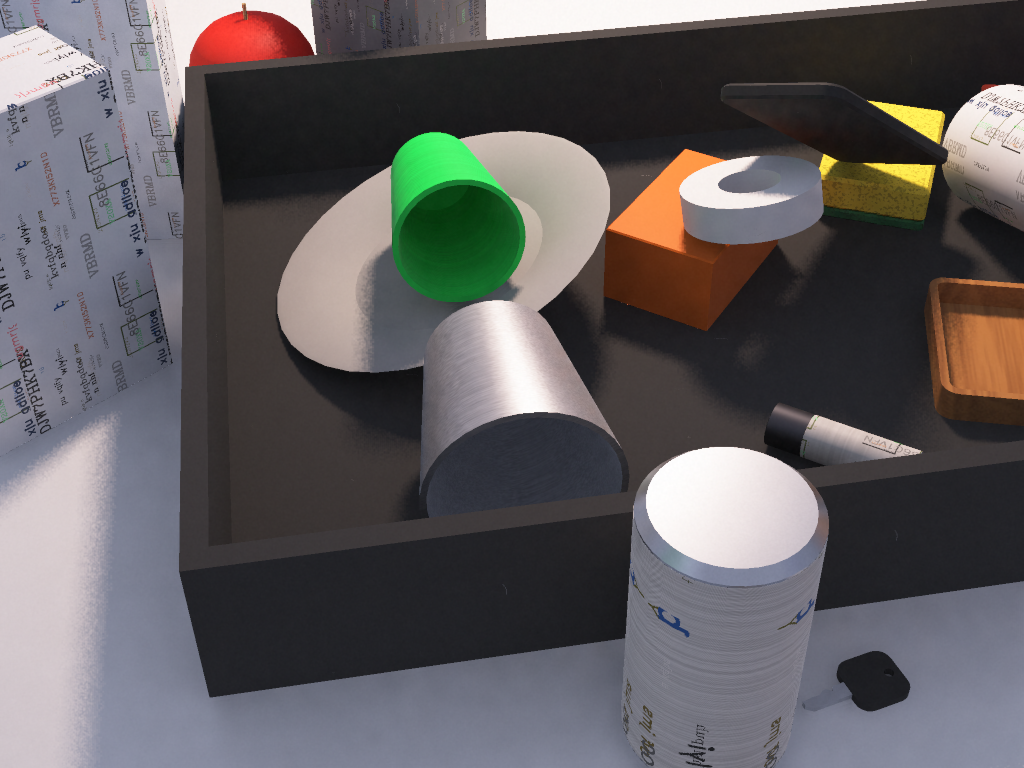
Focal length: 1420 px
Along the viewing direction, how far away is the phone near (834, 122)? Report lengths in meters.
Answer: 0.725 m
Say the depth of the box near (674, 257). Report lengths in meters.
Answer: 0.727 m
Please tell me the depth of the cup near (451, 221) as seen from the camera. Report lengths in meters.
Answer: 0.776 m
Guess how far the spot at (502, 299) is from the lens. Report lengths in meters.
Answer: 0.714 m
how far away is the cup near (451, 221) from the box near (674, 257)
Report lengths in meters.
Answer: 0.129 m
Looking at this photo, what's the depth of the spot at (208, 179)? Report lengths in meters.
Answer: 0.753 m
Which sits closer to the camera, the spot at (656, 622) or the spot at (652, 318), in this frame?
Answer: the spot at (656, 622)
